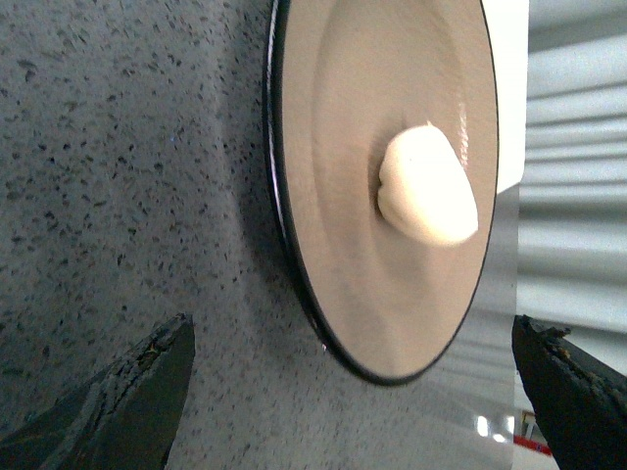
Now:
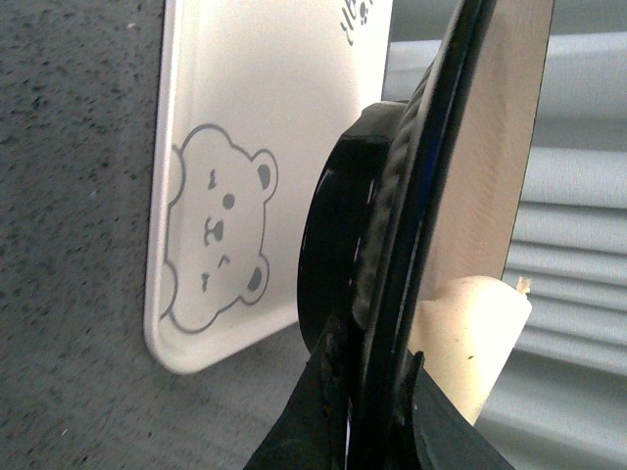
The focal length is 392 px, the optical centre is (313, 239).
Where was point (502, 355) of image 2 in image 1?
out of view
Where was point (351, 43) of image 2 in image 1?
out of view
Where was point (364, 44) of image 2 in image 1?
out of view
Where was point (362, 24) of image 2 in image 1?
out of view
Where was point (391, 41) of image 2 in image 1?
out of view
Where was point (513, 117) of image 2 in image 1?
out of view
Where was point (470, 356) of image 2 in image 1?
out of view
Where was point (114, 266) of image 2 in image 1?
hidden
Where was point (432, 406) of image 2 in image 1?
on the gripper
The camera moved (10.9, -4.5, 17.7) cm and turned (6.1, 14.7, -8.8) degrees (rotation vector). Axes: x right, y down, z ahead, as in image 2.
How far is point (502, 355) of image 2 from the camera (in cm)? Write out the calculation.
Same point in image 1: out of view, so can't triangulate
Depth ≈ 13.4 cm
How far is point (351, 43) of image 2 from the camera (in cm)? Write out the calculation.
Same point in image 1: out of view, so can't triangulate
Depth ≈ 35.3 cm
